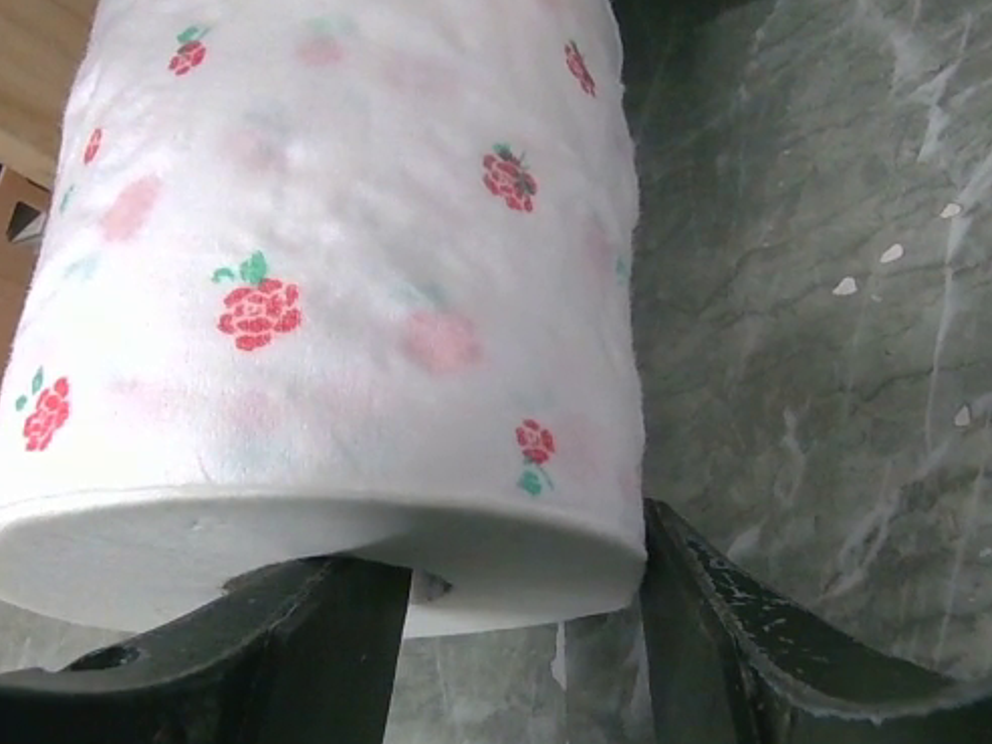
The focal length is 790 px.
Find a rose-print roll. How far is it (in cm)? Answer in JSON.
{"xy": [325, 323], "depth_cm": 9.6}
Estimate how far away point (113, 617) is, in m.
0.132
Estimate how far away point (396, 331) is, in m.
0.098
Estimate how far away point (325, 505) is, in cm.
9.2
